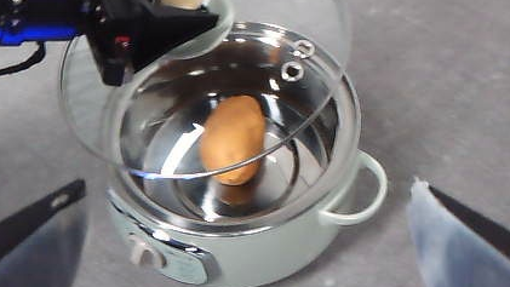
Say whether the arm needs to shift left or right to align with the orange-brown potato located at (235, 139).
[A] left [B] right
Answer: A
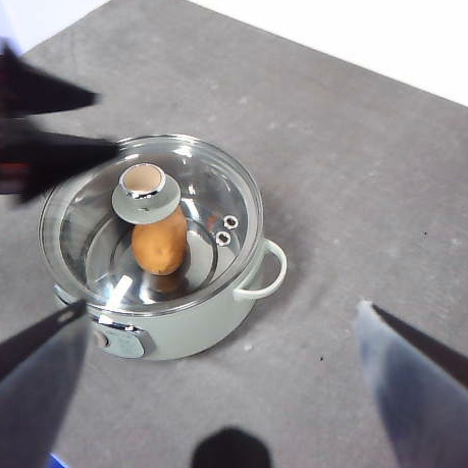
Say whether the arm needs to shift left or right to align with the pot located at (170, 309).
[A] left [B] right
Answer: A
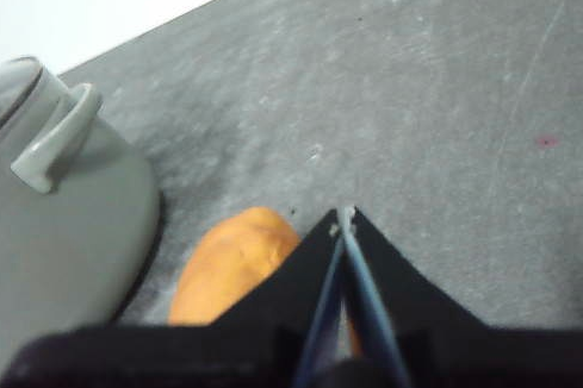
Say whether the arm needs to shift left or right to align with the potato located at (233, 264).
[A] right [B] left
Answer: B
